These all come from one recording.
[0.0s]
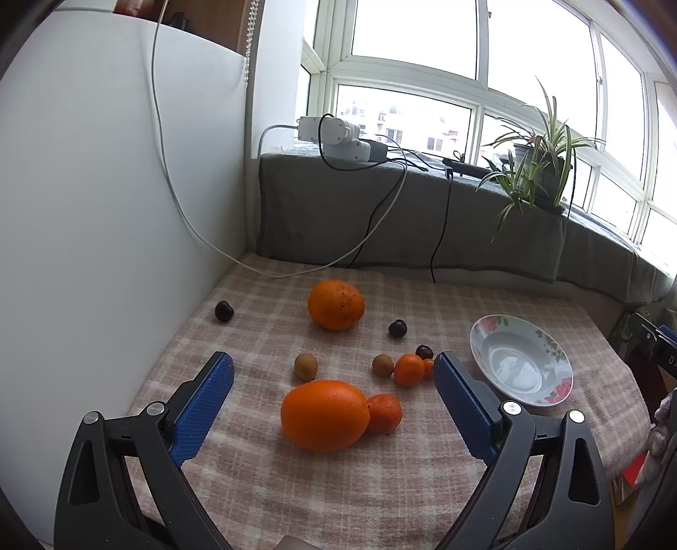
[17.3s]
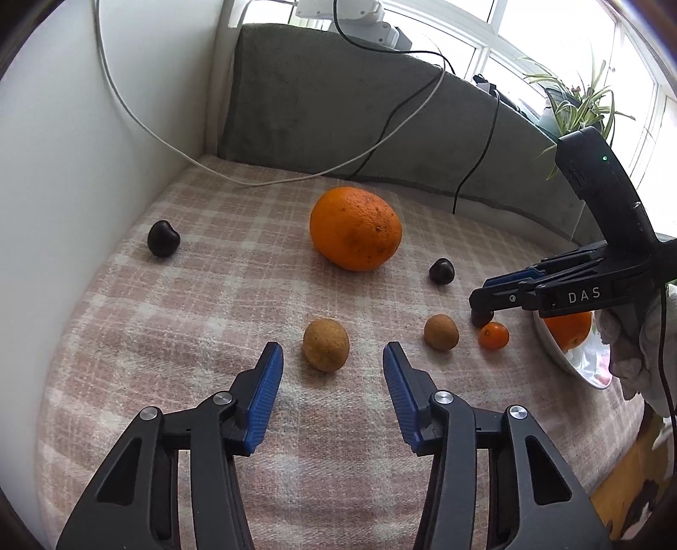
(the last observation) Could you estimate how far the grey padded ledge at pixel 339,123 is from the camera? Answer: Around 11.3 in
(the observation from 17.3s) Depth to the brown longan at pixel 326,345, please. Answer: Around 5.3 in
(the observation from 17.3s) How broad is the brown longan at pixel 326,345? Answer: Around 1.0 in
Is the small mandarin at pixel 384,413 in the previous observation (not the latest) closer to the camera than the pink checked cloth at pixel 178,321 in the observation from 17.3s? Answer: Nope
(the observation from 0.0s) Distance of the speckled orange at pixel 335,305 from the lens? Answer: Around 12.6 in
